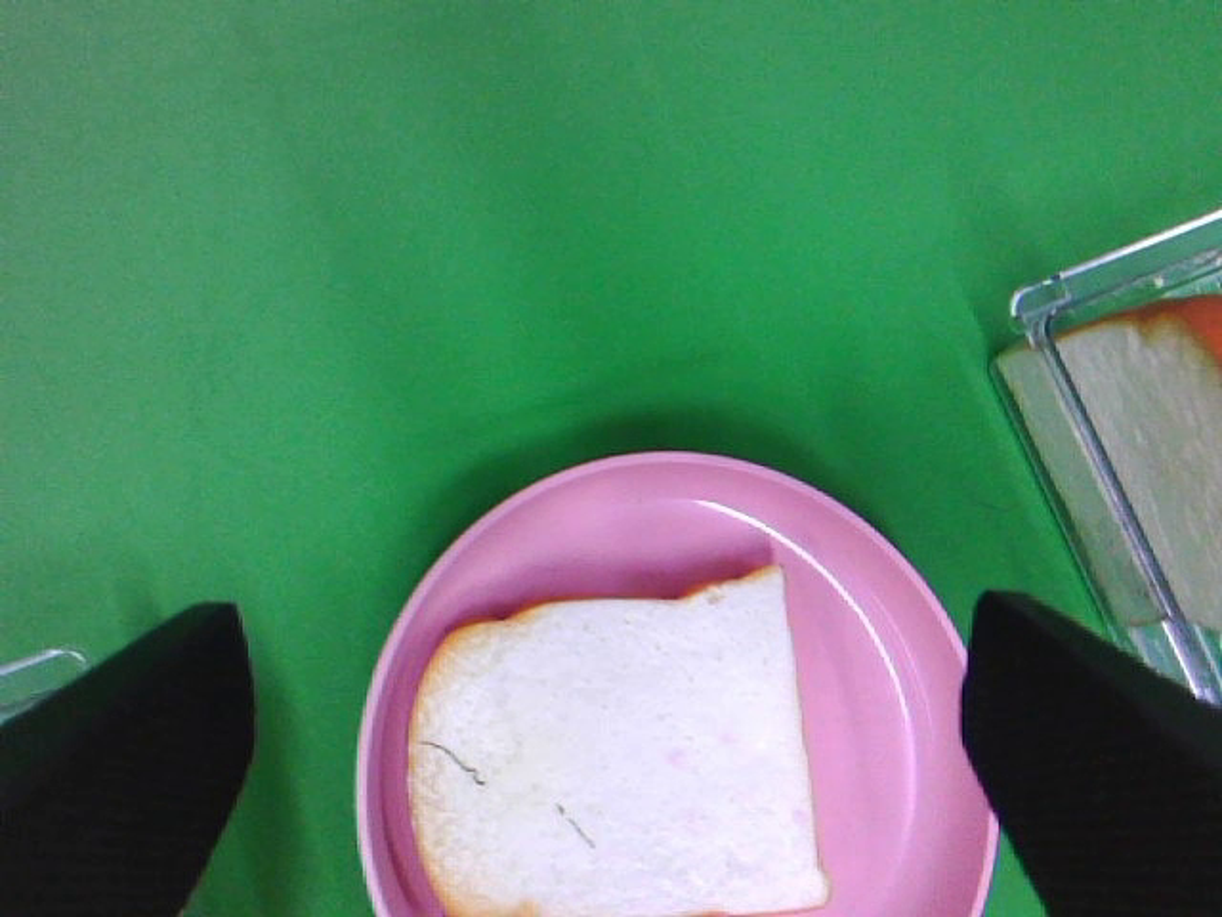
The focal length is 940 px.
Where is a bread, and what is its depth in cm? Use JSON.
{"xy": [608, 765], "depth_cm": 30.9}
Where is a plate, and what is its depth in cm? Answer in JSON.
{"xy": [652, 524], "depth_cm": 33.8}
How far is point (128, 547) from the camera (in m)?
0.330
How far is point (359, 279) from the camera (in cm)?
35.2
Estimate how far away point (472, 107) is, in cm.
36.6
